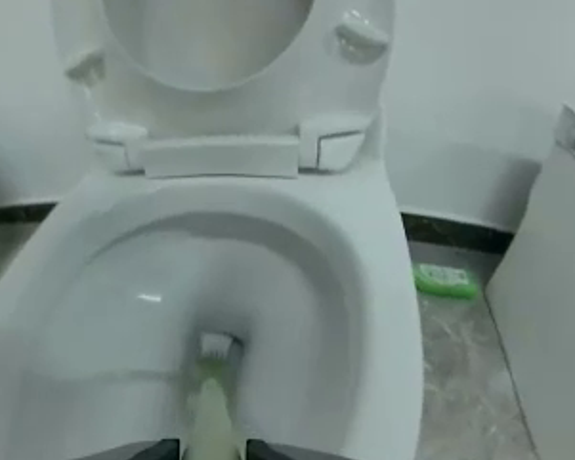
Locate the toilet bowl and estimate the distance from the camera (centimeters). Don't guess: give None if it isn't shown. [73, 287], 23.8 cm
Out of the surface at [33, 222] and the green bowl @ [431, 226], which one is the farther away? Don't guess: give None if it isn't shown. None
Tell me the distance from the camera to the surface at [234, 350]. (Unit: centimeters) 40.1
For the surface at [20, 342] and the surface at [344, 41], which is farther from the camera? surface at [344, 41]
